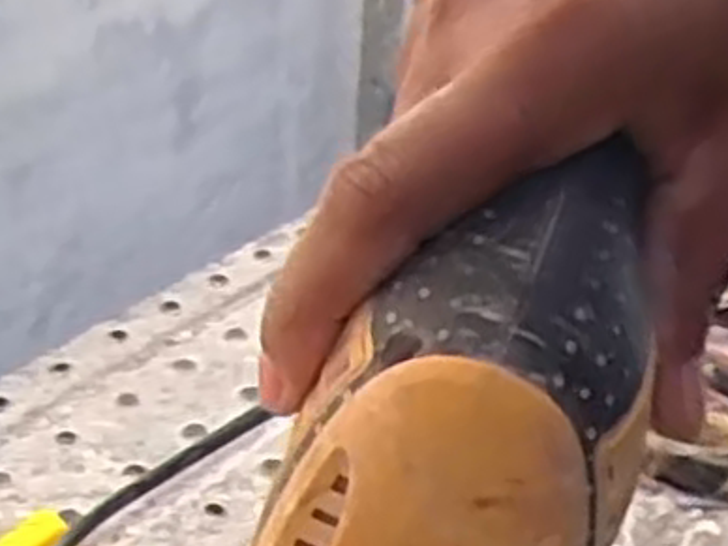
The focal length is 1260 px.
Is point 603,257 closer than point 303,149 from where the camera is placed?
Yes

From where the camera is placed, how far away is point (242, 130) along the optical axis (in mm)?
1347

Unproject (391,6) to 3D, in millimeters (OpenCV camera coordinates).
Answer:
(24, -257, 1259)

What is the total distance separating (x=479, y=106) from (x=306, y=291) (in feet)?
0.142

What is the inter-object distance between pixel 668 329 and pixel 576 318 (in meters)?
0.040

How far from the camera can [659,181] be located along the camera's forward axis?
24.8 cm

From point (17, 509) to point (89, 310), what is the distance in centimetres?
59.2

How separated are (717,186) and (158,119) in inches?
39.12

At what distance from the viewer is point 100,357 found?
752 millimetres

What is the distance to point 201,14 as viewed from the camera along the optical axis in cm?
121.1

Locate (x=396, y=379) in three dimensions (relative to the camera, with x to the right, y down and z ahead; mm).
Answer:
(5, 17, 199)

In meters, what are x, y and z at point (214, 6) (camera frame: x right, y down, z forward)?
(-0.143, -0.253, 1.218)

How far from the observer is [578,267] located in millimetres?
219

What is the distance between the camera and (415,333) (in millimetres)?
211

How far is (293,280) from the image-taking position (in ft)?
0.743

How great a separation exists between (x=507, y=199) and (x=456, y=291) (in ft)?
0.072

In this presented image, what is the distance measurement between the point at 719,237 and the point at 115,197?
3.259ft

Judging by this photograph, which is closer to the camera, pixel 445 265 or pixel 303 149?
pixel 445 265

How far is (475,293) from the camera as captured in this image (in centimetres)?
21.1

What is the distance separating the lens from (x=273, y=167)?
1.439 meters
